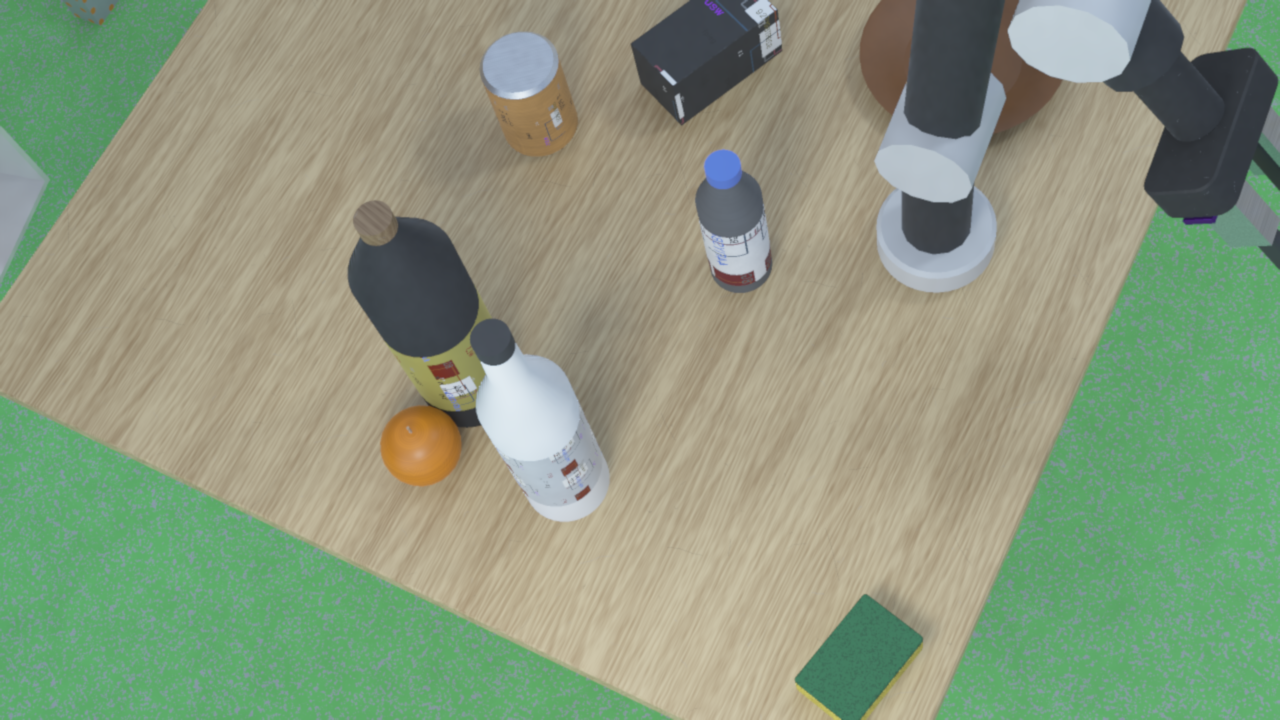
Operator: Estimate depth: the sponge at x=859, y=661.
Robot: That's 1.31m.
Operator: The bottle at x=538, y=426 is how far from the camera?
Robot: It's about 1.25m away.
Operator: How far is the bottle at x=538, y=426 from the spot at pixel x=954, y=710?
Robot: 0.98m or so.
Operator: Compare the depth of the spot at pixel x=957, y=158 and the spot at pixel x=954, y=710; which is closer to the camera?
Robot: Looks like the spot at pixel x=957, y=158.
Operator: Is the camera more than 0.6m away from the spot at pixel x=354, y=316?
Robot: Yep
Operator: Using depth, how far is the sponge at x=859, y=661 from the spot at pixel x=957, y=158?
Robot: My estimate is 0.41m.
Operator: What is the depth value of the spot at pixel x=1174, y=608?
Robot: About 2.03m.
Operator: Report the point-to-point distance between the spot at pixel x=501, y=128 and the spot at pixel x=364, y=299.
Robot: Roughly 0.36m.
